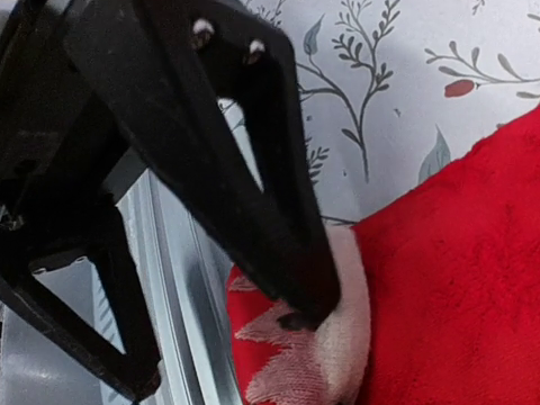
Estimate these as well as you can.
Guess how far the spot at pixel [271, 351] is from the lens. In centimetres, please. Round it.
8 centimetres
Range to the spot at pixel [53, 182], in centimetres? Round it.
12 centimetres
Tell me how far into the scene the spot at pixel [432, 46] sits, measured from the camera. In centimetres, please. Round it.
12 centimetres
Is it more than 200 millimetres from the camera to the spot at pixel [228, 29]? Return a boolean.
False
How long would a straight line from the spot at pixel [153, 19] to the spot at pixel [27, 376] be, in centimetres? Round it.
41 centimetres
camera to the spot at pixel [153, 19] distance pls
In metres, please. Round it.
0.06 metres
